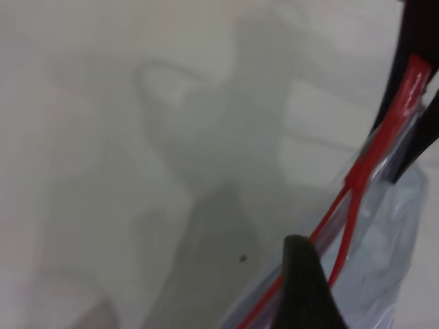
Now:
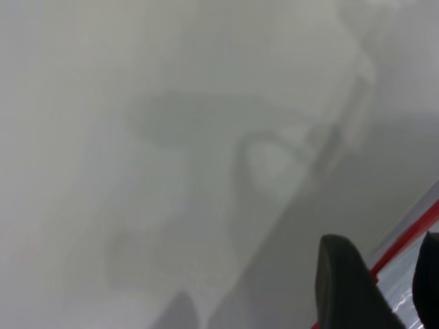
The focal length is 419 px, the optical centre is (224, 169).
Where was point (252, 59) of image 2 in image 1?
[21, 99]
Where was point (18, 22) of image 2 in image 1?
out of view
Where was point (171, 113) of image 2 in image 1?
out of view
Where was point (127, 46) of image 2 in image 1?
out of view
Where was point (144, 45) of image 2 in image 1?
out of view
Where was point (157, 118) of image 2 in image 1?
out of view
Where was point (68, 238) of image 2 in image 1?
out of view
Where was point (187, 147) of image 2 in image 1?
out of view
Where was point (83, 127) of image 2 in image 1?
out of view
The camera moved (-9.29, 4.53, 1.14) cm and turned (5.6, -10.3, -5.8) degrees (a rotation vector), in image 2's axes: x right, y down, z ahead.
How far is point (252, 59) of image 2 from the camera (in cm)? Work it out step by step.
In image 1: (21, 99)
Lens distortion: small
Corrected for the turn = (21, 99) rotated by (-5.6, 10.3, 5.8) degrees = (115, 129)
Disparity in x = 115 − 252 = -137 px
Pixels from centre = 115 − 224 = -109 px
Depth = (focal length × move right − pixels from centre × move ahead) / disparity = (419 × (-9.29) − (-109) × 1.14) / (-137) = (-3892.51 − (-124.26)) / (-137) = -3768.25 / (-137) = 27.5 cm
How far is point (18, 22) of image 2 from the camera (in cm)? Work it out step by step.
In image 1: out of view, so can't triangulate
Depth by eye ≈ 23.1 cm
